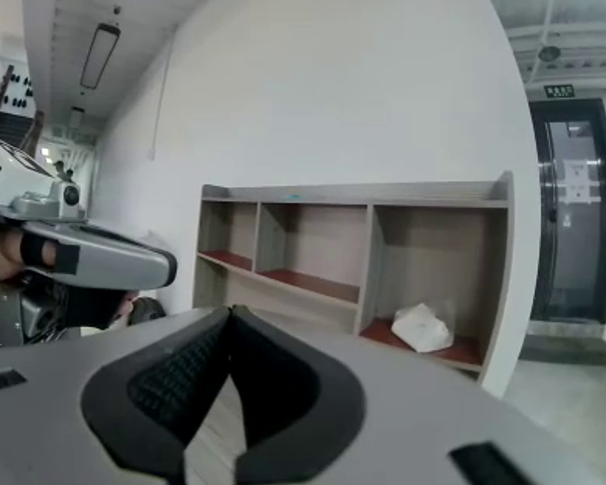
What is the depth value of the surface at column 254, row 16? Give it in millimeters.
The depth is 800 millimeters.
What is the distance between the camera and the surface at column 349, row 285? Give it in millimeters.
636 millimeters.
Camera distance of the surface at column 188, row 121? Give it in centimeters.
Maybe 111.9 centimeters.
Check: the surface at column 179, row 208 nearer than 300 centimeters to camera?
yes
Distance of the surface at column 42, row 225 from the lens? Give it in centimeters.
It's roughly 9.3 centimeters from the lens.
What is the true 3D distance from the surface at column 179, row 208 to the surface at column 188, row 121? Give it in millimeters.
525 millimeters
